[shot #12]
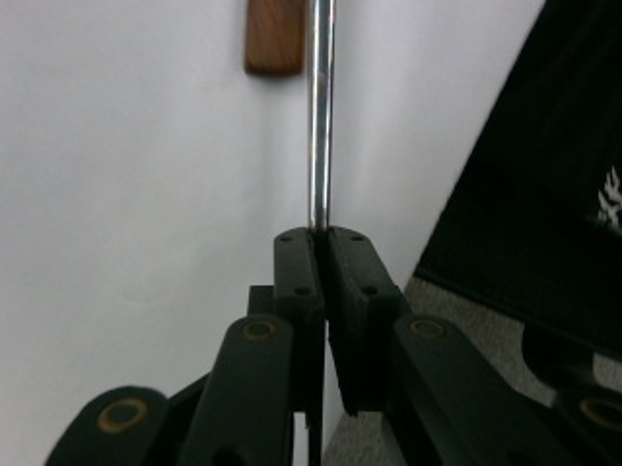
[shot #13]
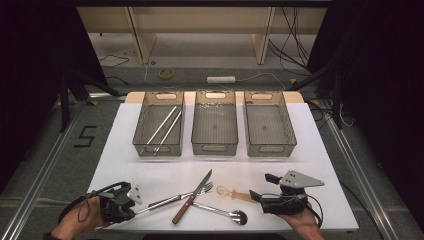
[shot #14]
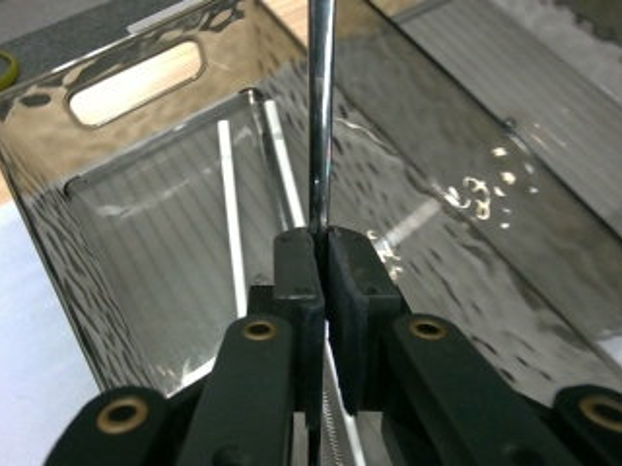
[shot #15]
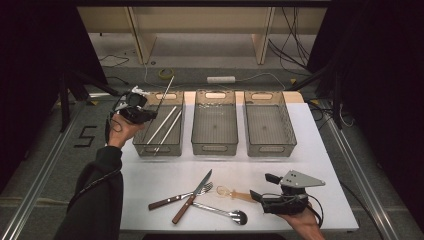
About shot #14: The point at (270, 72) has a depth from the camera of 10.4 inches.
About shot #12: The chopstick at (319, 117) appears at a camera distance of 3.4 inches.
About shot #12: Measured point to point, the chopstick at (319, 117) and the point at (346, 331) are 1.7 inches apart.
